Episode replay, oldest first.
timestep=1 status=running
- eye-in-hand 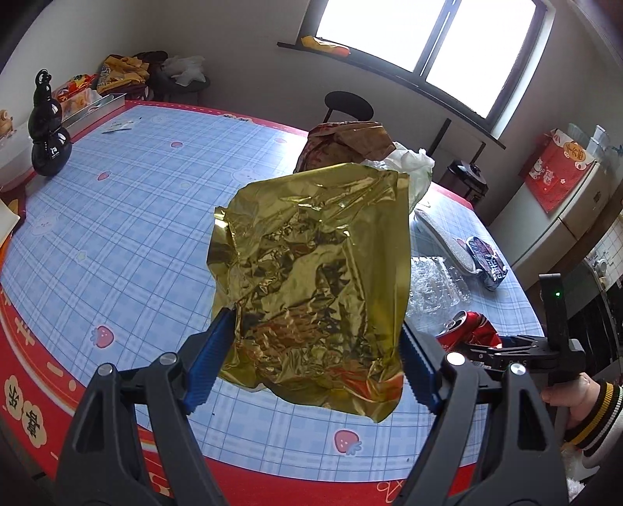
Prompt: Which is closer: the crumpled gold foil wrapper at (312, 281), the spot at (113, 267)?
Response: the crumpled gold foil wrapper at (312, 281)

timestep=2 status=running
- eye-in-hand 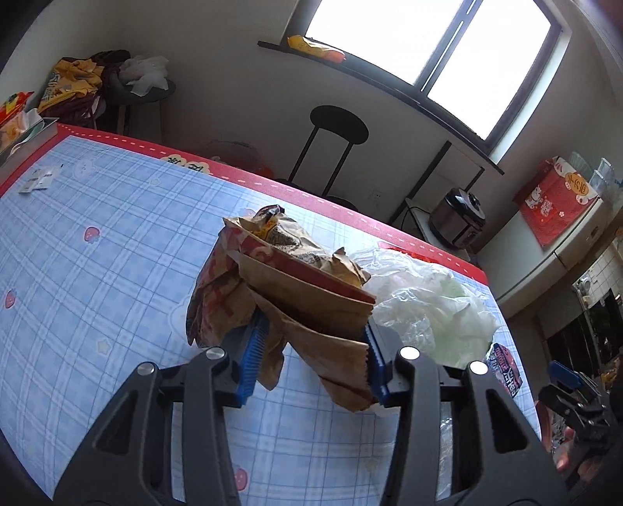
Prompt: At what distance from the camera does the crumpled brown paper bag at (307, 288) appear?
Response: around 90 mm

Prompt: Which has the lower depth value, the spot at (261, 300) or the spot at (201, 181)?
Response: the spot at (261, 300)

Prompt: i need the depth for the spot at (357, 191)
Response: around 1325 mm

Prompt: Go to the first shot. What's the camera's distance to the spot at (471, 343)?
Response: around 232 mm

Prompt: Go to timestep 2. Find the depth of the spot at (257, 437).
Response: around 158 mm

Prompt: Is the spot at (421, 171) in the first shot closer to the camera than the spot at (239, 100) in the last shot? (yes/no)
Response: yes

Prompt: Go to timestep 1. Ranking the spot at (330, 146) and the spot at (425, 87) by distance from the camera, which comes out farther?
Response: the spot at (425, 87)

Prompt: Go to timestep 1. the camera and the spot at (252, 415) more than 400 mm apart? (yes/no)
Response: no

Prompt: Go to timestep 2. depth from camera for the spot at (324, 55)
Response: around 744 mm

